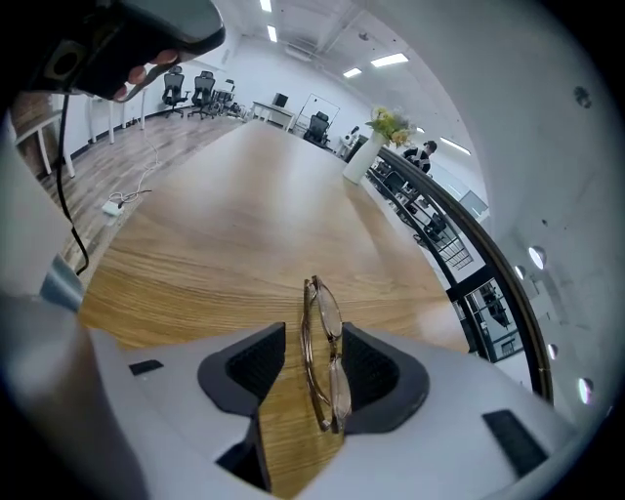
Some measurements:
<question>How far away from the viewer does the spot at column 212, row 205 sit? Roughly is fine. Answer in a sentence.</question>
<answer>The spot at column 212, row 205 appears at a camera distance of 174 millimeters.</answer>
<question>Is it the spot at column 282, row 174 or the spot at column 362, row 183 that's closer to the camera? Answer in a sentence.</question>
<answer>The nearer to the camera, of the spot at column 282, row 174 and the spot at column 362, row 183, is the spot at column 282, row 174.</answer>
<question>What's nearer the camera in this picture, the spot at column 370, row 218 or the spot at column 302, row 341? Answer in a sentence.</question>
<answer>Of the spot at column 370, row 218 and the spot at column 302, row 341, nearest the camera position is the spot at column 302, row 341.</answer>
<question>100 millimeters — is the spot at column 350, row 261 closer than that to the camera?</question>
<answer>nope</answer>
<question>Measure the straight-line distance from the spot at column 302, row 341 to the spot at column 212, row 205. Roughly is fine. Answer in a sentence.</question>
<answer>The spot at column 212, row 205 lies at a distance from the spot at column 302, row 341 of about 201 millimeters.</answer>
<question>Could you estimate how far the spot at column 199, row 190 is from the camera? Roughly is fine. Answer in a sentence.</question>
<answer>The picture puts the spot at column 199, row 190 at a depth of 177 millimeters.</answer>
